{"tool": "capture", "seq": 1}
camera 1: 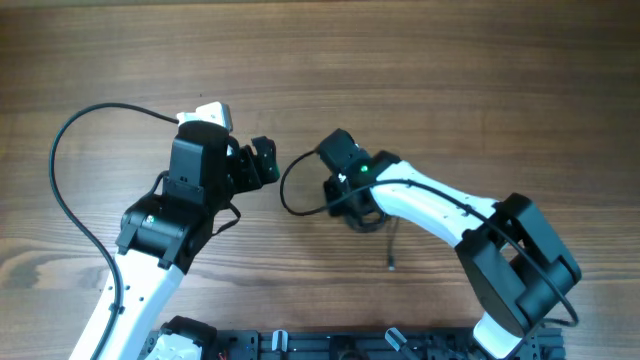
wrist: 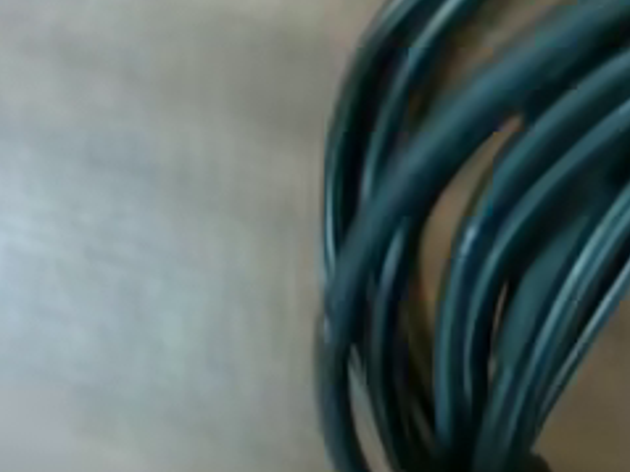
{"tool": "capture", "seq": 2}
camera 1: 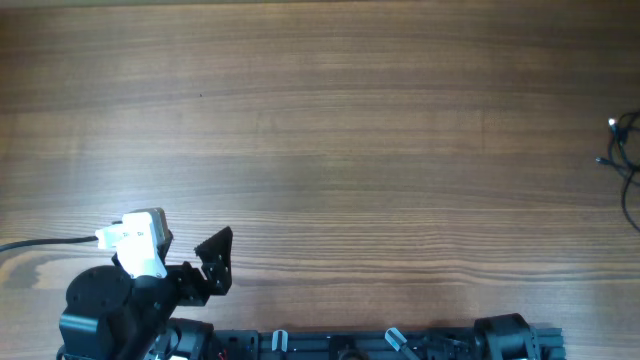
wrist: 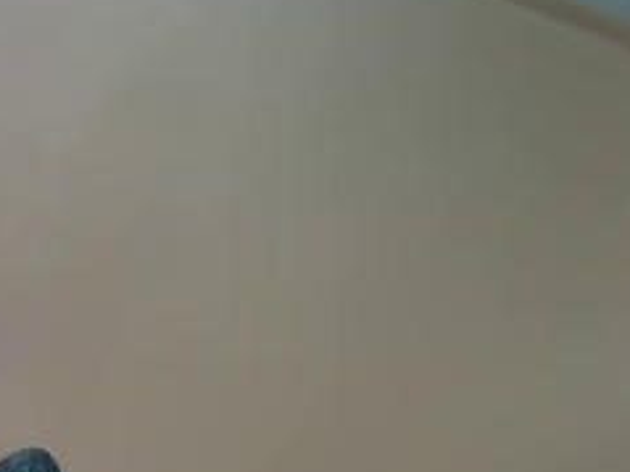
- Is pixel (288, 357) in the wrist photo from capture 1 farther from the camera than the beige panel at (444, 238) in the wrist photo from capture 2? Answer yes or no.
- No.
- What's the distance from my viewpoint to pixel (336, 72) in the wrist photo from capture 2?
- 102.7 centimeters.
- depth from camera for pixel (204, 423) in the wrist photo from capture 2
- 106.8 centimeters.
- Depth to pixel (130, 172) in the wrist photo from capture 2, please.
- 110.0 centimeters.
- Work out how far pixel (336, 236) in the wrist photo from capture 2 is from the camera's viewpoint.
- 102.3 centimeters.
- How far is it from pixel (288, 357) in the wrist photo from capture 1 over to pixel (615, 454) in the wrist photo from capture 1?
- 4.4 centimeters.
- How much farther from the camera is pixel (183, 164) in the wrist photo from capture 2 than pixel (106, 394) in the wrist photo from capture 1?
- 95.5 centimeters.
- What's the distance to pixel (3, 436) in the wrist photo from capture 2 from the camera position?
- 114.4 centimeters.
